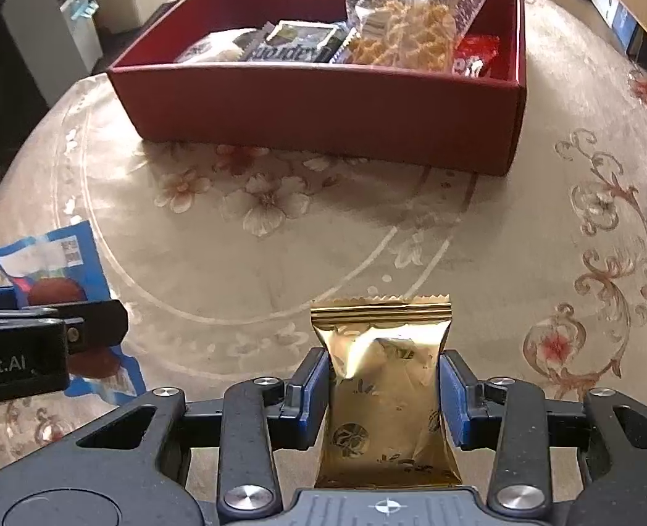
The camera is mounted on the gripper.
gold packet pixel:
[386, 394]
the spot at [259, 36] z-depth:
31.0 cm
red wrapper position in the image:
[475, 55]
